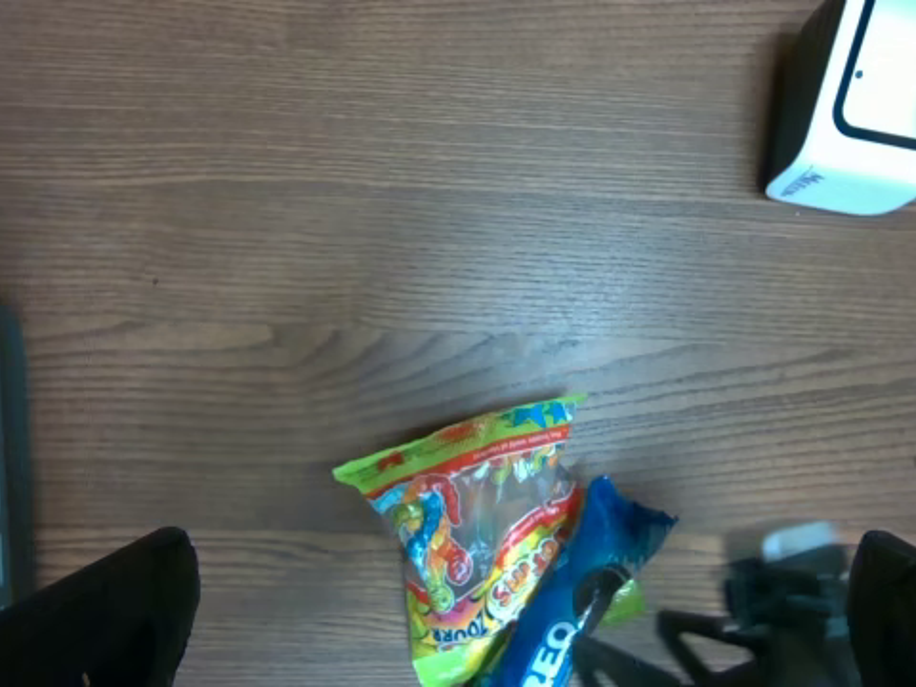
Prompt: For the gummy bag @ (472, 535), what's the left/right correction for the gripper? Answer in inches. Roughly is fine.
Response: Left by 1 inch

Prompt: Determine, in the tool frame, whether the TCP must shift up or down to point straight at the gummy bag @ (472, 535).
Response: Down

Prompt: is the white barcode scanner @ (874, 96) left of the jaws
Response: No

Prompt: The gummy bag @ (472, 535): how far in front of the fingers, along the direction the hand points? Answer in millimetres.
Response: About 181 millimetres

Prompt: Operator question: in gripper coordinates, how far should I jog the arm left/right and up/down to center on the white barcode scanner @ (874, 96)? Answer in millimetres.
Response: Right by 202 millimetres, then up by 46 millimetres

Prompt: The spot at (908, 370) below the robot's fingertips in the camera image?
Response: No

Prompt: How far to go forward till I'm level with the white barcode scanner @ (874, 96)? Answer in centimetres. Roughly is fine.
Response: About 30 centimetres

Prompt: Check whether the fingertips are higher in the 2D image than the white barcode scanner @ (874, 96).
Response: No

